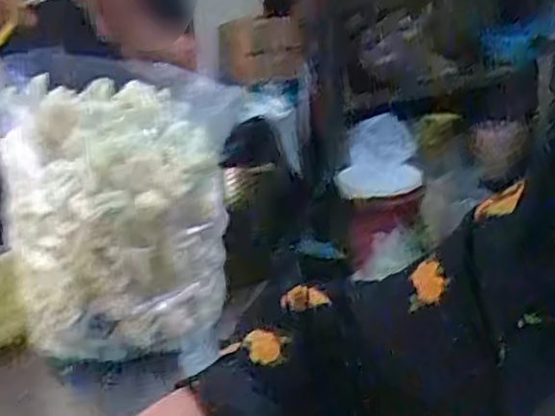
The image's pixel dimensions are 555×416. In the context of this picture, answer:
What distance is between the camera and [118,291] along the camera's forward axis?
2.628ft

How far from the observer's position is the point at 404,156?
8.941 feet

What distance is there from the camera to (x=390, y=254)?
2650 millimetres

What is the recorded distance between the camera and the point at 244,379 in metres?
0.31

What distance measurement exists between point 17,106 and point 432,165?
2186 mm

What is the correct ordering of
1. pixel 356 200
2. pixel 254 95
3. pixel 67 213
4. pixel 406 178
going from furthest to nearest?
pixel 406 178 → pixel 356 200 → pixel 254 95 → pixel 67 213

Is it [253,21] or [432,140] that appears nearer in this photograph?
[253,21]

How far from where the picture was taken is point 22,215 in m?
0.78

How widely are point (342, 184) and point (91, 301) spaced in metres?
1.85

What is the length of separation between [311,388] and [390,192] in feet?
7.91

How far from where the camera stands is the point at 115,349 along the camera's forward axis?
2.708ft

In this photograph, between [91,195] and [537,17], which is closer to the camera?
[91,195]

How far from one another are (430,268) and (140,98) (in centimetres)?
61.7

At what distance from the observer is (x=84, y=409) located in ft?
2.85

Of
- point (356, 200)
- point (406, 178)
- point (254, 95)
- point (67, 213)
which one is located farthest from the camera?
point (406, 178)

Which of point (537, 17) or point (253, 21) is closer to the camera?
point (253, 21)

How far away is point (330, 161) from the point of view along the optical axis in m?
2.73

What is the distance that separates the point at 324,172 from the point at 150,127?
191.5 cm

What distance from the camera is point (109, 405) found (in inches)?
34.18

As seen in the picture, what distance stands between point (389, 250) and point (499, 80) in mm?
762

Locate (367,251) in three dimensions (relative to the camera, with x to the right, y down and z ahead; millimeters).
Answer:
(332, 161, 2625)

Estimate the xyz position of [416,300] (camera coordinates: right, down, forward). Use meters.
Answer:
(0.059, 0.039, 0.302)

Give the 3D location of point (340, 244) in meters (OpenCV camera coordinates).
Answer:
(0.224, 0.131, 2.523)
